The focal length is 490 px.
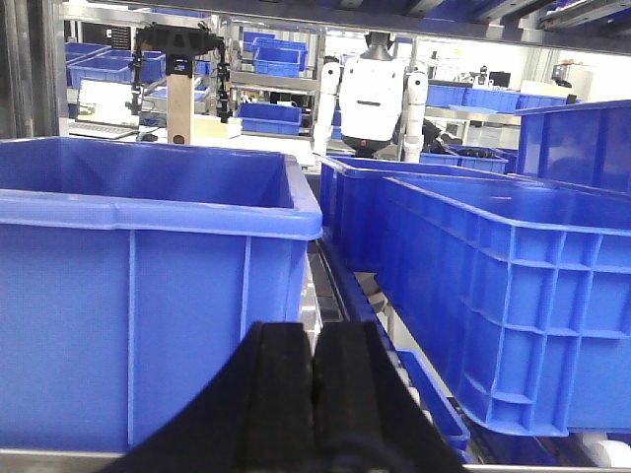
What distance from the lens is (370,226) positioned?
0.763 metres

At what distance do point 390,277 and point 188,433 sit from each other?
595mm

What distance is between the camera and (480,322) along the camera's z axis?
385 millimetres

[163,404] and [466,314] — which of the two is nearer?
[163,404]

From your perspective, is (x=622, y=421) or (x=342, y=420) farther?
(x=622, y=421)

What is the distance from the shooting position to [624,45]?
96.4 centimetres

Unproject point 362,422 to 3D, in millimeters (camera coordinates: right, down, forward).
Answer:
(9, 33, 79)

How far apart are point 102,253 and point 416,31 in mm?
824

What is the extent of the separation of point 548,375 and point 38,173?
23.53 inches

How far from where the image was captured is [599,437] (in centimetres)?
37.5

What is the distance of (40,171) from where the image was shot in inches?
24.46

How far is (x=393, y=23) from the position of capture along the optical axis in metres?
0.941

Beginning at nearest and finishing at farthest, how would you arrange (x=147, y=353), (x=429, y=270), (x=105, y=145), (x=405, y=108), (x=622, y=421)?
(x=147, y=353), (x=622, y=421), (x=429, y=270), (x=105, y=145), (x=405, y=108)

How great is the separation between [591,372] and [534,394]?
0.047 metres

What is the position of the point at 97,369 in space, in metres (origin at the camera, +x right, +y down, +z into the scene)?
(-0.129, 0.096, 0.304)

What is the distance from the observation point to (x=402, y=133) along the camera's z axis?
2.311 meters

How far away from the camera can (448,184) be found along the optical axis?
0.723 meters
